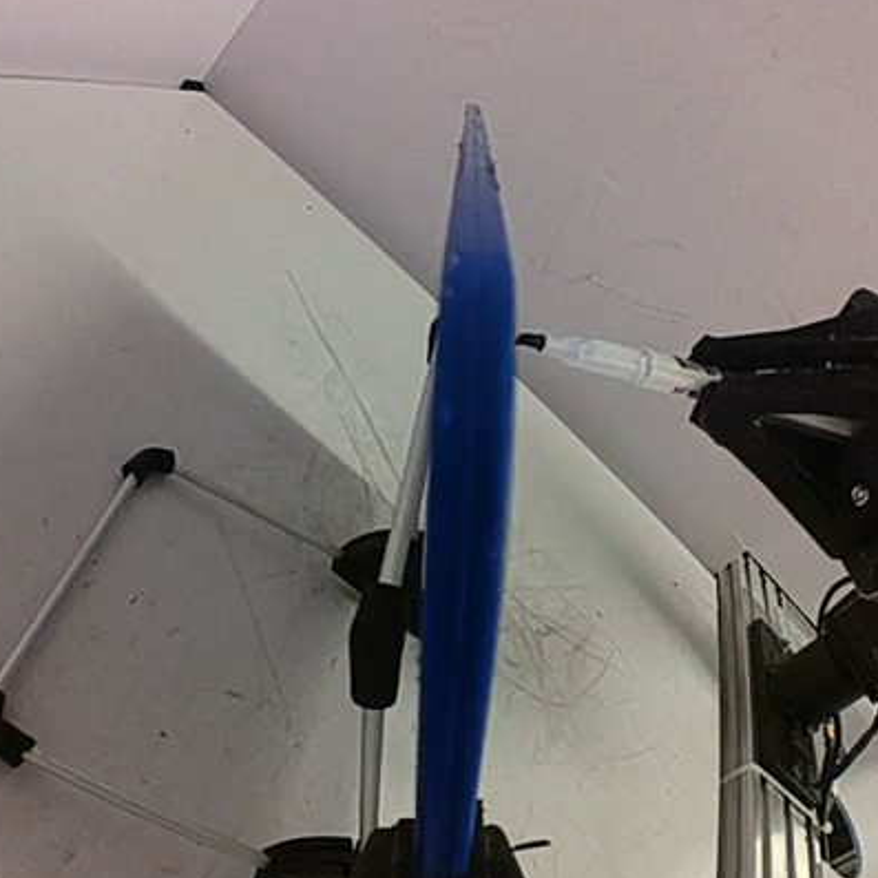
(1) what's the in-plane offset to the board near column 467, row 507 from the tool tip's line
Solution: 0.2 cm right, 6.0 cm up
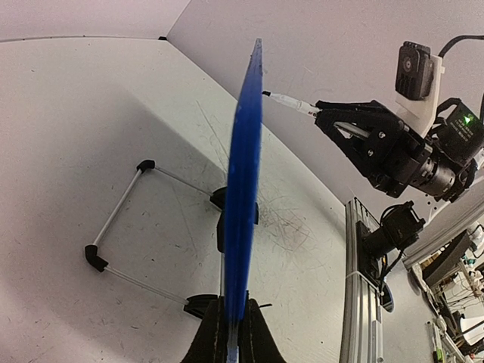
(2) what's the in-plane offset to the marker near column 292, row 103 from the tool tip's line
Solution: 4.9 cm right, 5.1 cm up
